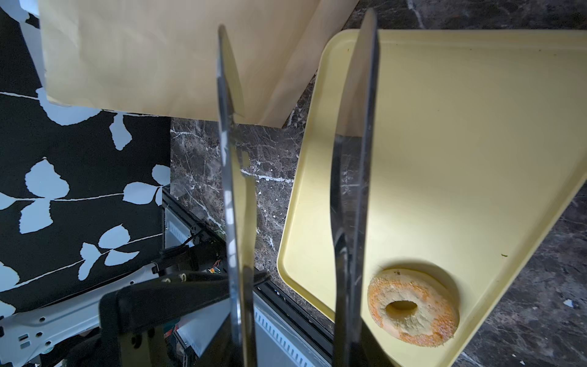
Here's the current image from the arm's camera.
Prompt: After a vertical cut through the gripper's center, which piece, left or right, should I keep to hold on to the bagel?
Response: Right

Prompt: If grasping right here misses the bagel, should the retry be further to the left or right in the camera view?
Response: Right

